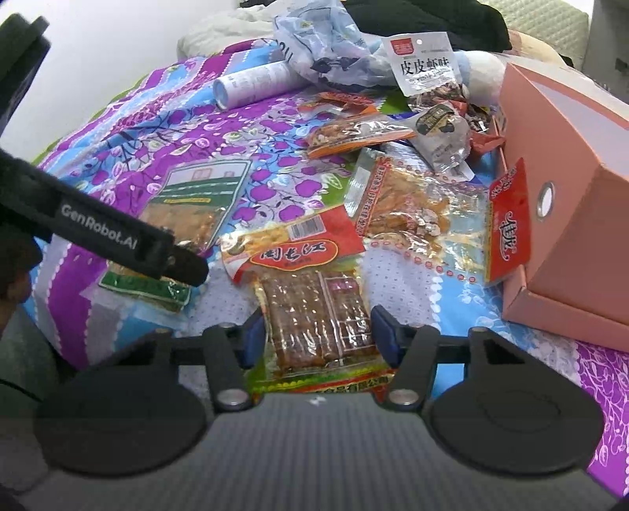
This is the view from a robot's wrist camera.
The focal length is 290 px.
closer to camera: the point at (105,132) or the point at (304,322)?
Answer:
The point at (304,322)
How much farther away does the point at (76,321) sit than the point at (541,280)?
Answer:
31 mm
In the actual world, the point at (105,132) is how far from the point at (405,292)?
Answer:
510 mm
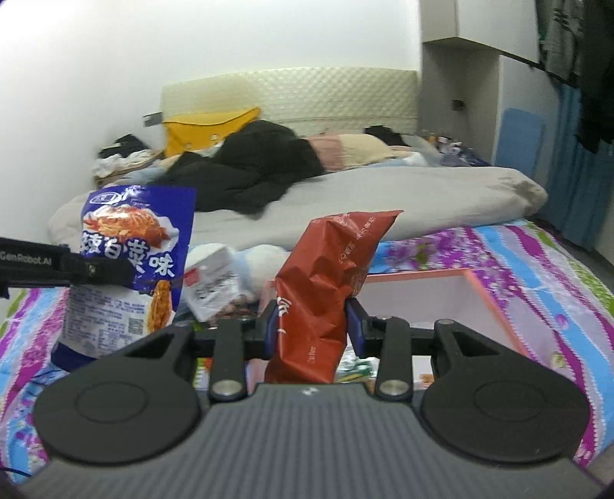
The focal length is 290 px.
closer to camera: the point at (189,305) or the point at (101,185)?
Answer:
The point at (189,305)
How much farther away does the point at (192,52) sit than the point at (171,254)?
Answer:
1335 mm
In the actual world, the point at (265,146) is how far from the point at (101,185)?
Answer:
1360 mm
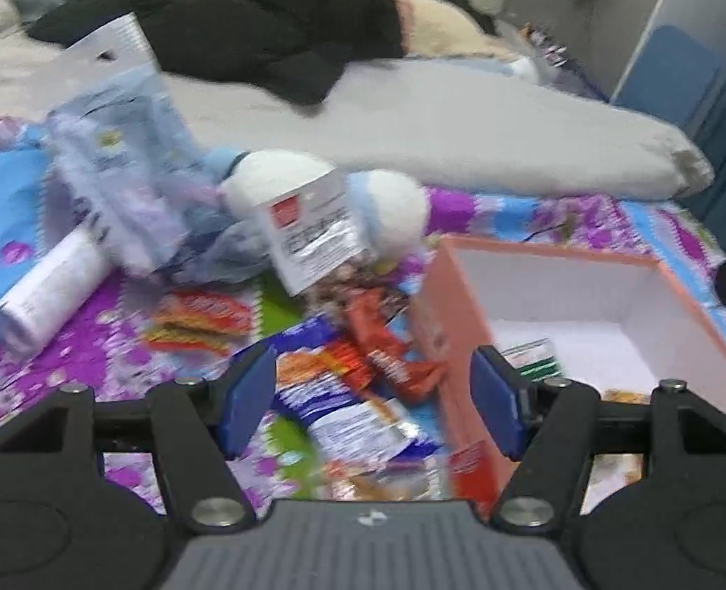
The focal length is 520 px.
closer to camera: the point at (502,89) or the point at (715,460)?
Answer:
The point at (715,460)
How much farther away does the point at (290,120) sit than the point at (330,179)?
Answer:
215 mm
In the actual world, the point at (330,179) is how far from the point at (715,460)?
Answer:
488 mm
